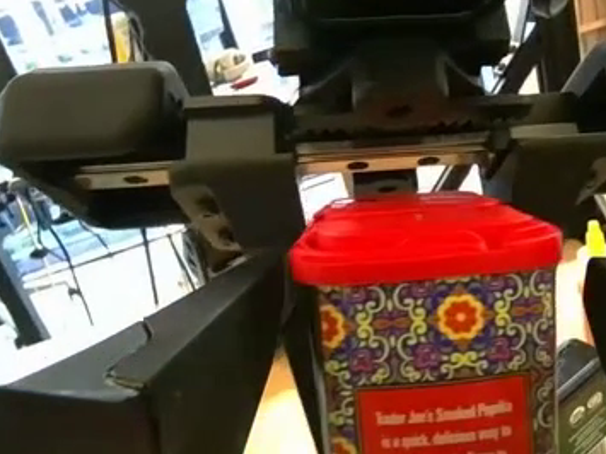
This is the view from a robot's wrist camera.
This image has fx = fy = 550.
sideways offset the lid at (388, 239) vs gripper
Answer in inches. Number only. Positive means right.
-0.3
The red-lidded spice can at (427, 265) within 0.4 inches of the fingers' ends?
No
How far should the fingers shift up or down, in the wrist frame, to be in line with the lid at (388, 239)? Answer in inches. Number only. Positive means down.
-0.6
